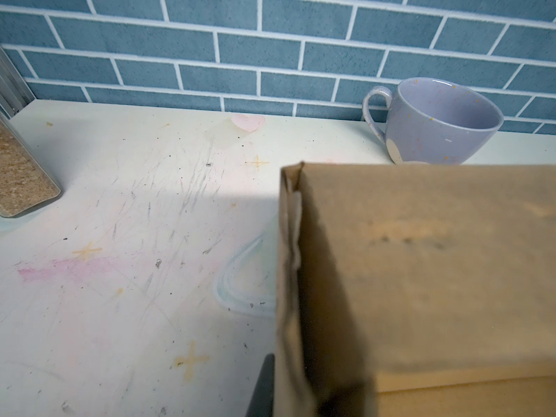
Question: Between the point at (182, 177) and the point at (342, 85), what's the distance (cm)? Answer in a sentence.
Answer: The point at (182, 177) and the point at (342, 85) sit about 29.3 centimeters from each other.

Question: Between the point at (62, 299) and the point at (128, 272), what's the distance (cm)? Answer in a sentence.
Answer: The point at (62, 299) and the point at (128, 272) sit about 4.8 centimeters from each other.

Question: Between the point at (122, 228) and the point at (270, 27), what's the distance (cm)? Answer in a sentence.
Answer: The point at (122, 228) and the point at (270, 27) sit about 31.3 centimeters from each other.

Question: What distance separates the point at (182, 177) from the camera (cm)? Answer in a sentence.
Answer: The depth of the point at (182, 177) is 28.5 centimeters.

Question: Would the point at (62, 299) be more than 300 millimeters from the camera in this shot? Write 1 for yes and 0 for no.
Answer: 0

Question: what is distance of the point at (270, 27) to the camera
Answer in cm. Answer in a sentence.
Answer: The point at (270, 27) is at a depth of 34.8 centimeters.

